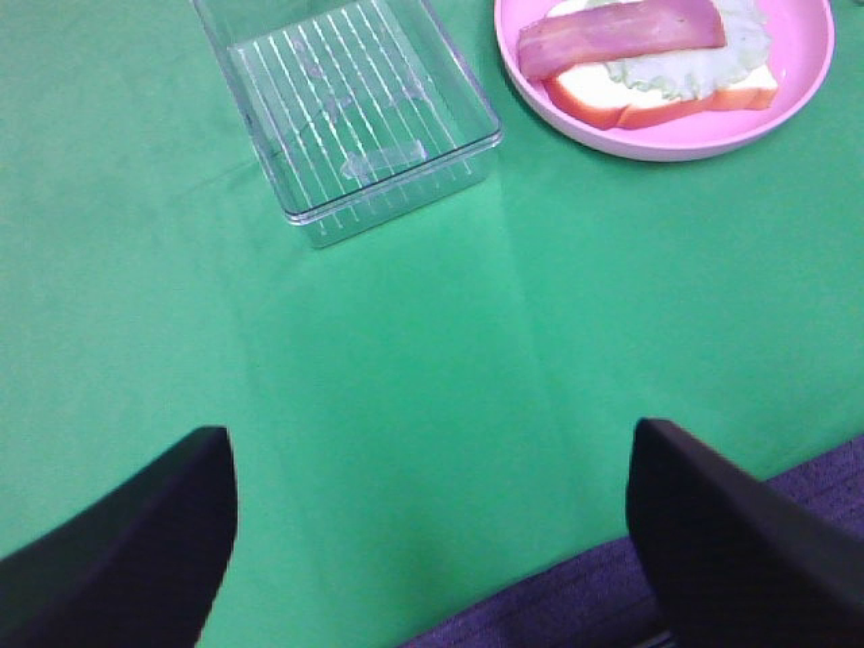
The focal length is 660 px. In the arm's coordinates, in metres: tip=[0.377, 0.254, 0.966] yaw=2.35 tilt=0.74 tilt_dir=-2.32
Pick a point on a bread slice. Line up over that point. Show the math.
Bread slice: at (583, 91)
Where the gripper would land: (435, 528)
Offset right in the image ≈ 0.092 m
Offset up in the image ≈ 0.258 m
Image right, in the arm's axes = (cos(yaw), sin(yaw)) = (cos(2.35), sin(2.35)) = (-0.703, 0.711)
Image up, in the arm's axes = (-sin(yaw), cos(yaw)) = (-0.711, -0.703)
Move = offset right × image right + offset up × image up = 0.092 × (-0.703, 0.711) + 0.258 × (-0.711, -0.703) = (-0.248, -0.116) m
Target = tip + move = (0.377, 0.254) + (-0.248, -0.116) = (0.129, 0.138) m
Distance to move = √((-0.248)² + (-0.116)²) = 0.274 m
Lined up before the move (within 0.02 m)? 0.274 ≥ 0.02, so no
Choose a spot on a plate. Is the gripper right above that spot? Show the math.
Plate: at (799, 23)
Where the gripper would land: (435, 528)
Offset right in the image ≈ 0.236 m
Offset up in the image ≈ 0.313 m
Image right, in the arm's axes = (cos(yaw), sin(yaw)) = (cos(2.35), sin(2.35)) = (-0.703, 0.711)
Image up, in the arm's axes = (-sin(yaw), cos(yaw)) = (-0.711, -0.703)
Move = offset right × image right + offset up × image up = 0.236 × (-0.703, 0.711) + 0.313 × (-0.711, -0.703) = (-0.388, -0.052) m
Target = tip + move = (0.377, 0.254) + (-0.388, -0.052) = (-0.011, 0.202) m
Distance to move = √((-0.388)² + (-0.052)²) = 0.391 m
Lined up (within 0.02 m)? 0.391 ≥ 0.02, so no
